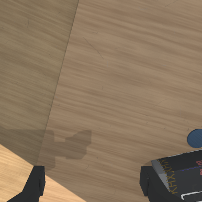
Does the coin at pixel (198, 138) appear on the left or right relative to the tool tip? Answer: right
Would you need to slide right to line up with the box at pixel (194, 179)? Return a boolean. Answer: True
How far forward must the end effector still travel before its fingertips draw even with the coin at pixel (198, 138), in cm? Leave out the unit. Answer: 9.9
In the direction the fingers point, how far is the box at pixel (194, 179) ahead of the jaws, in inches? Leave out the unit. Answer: 2.8
